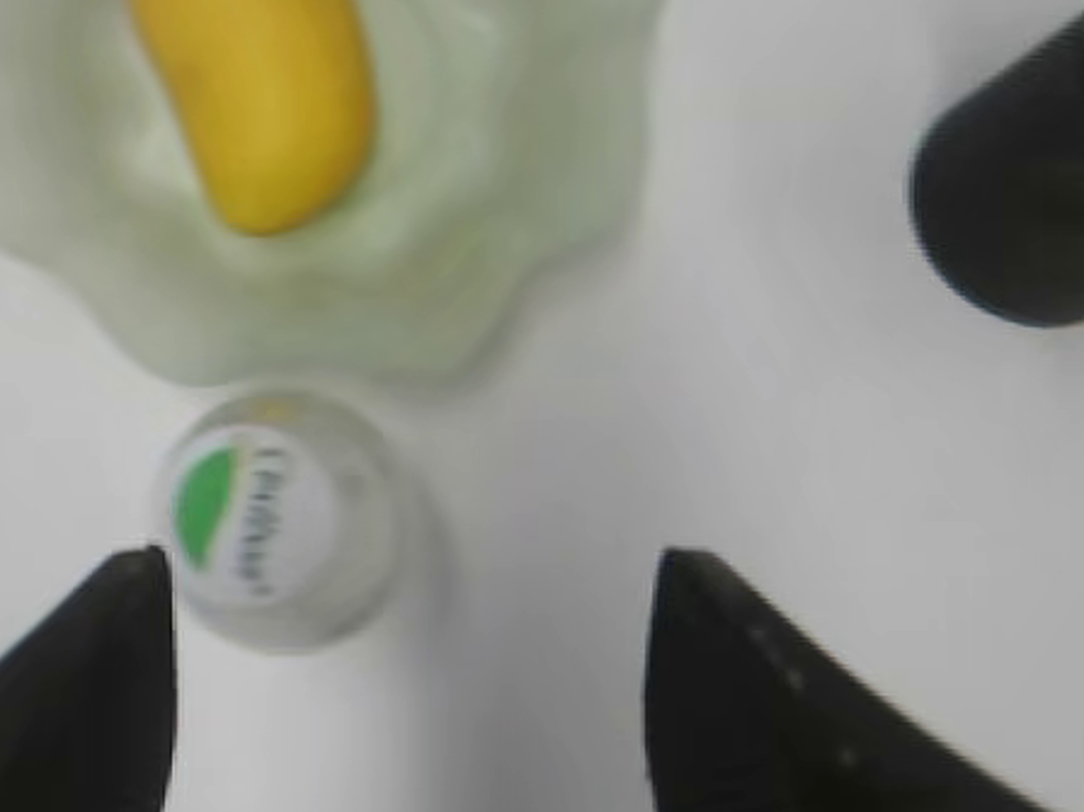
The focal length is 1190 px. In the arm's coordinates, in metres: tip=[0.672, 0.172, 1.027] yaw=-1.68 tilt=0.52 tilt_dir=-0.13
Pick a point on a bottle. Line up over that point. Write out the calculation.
Bottle: at (282, 502)
Where the gripper would land: (380, 541)
Gap right in the image ≈ -0.018 m
Gap up in the image ≈ 0.012 m
Image right, in the arm's axes = (cos(yaw), sin(yaw)) = (cos(-1.68), sin(-1.68)) = (-0.109, -0.994)
Image up, in the arm's axes = (-sin(yaw), cos(yaw)) = (0.994, -0.109)
Move = gap right × image right + gap up × image up = -0.018 × (-0.109, -0.994) + 0.012 × (0.994, -0.109) = (0.014, 0.017) m
New position = tip + move = (0.672, 0.172) + (0.014, 0.017) = (0.686, 0.189) m
Distance to move = √(0.014² + 0.017²) = 0.022 m
Lined up before the move (within 0.02 m)? 0.022 ≥ 0.02, so no
